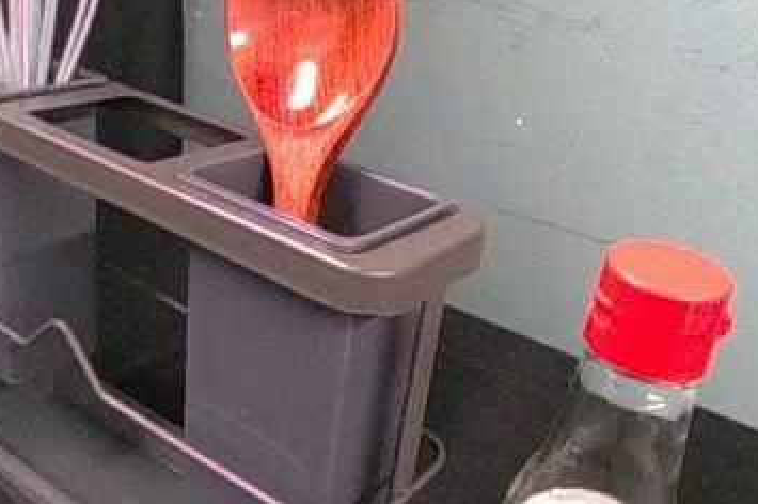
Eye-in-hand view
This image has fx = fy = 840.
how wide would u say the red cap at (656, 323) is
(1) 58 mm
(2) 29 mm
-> (2)
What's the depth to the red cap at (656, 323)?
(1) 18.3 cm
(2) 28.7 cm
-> (1)
